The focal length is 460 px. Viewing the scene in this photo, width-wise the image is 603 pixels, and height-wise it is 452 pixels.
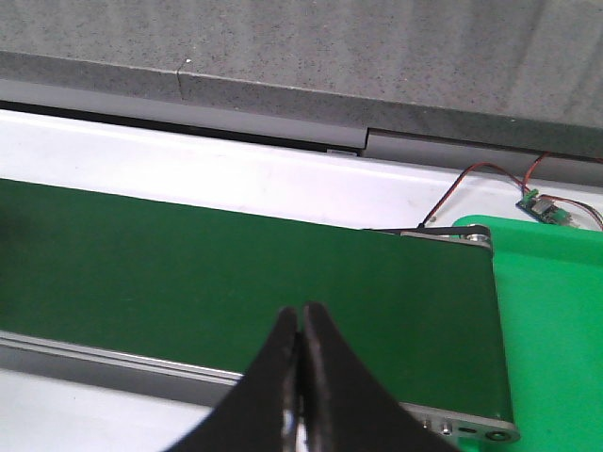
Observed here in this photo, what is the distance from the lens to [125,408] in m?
0.360

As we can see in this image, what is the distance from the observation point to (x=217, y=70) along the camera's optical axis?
53.9 centimetres

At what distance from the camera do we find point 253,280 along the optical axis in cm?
37.0

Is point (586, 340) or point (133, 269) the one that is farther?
point (586, 340)

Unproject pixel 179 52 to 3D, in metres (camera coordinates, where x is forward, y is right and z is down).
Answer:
(0.563, -0.143, -0.196)

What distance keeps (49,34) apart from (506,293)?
0.605 m

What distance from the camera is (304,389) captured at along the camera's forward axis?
0.312ft

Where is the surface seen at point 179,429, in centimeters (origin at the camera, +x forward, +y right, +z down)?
(35.1, -8.9, 16.1)

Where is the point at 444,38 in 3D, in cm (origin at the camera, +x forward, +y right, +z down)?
(61.6, 19.2, -23.3)

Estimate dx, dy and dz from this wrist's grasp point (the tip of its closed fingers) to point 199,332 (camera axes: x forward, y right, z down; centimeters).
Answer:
(22.1, -7.5, 5.4)

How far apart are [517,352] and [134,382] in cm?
31.7

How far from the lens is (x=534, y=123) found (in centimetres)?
49.3

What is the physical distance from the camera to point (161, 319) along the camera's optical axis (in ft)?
1.129

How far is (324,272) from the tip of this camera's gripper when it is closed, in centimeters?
26.2

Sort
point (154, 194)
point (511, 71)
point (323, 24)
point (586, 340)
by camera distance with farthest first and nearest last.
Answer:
point (323, 24) → point (511, 71) → point (154, 194) → point (586, 340)

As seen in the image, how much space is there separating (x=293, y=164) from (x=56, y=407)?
345 millimetres

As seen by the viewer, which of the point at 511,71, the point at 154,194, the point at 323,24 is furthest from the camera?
the point at 323,24

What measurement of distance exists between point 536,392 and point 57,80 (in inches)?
23.73

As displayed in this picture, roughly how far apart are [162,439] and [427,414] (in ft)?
0.631

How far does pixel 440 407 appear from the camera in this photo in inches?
12.03

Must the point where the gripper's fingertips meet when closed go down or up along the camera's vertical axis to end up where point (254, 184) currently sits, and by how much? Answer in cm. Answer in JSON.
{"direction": "up", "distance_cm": 6.8}

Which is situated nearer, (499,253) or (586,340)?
(586,340)

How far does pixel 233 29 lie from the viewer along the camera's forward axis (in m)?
0.610

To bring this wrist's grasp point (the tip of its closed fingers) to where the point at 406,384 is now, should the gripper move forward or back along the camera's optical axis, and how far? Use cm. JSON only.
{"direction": "forward", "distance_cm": 19.9}

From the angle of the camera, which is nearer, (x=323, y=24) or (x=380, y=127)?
(x=380, y=127)

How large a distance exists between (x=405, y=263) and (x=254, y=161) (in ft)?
0.828

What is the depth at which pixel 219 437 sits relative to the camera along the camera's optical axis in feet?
0.206
